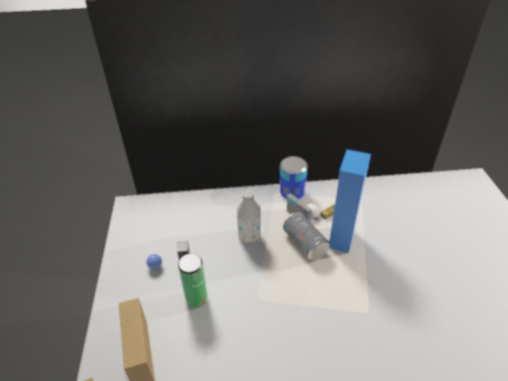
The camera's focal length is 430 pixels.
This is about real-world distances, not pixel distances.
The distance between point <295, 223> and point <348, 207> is 16 cm.
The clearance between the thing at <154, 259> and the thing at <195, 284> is 10 cm.
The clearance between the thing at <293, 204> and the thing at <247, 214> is 11 cm.
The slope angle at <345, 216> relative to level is 90°.
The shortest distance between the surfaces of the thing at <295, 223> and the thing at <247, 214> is 6 cm.
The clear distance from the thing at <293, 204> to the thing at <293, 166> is 3 cm.
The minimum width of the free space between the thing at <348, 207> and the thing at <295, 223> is 1 cm.
